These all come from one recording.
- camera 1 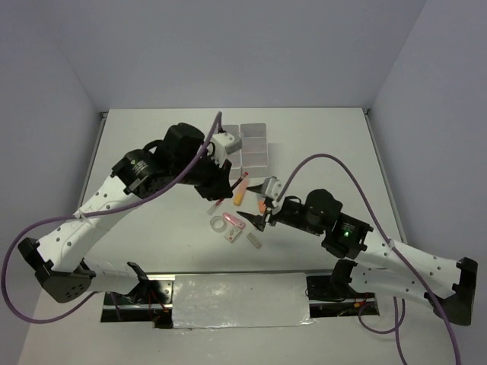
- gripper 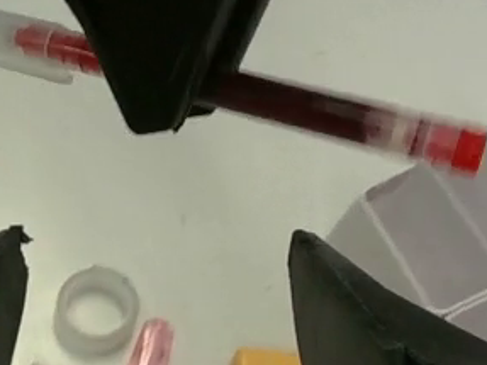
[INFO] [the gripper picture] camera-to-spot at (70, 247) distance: 44 cm.
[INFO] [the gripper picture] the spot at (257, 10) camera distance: 14 cm.
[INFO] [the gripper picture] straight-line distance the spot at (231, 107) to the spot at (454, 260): 35 cm.
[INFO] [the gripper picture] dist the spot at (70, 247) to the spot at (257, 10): 33 cm.
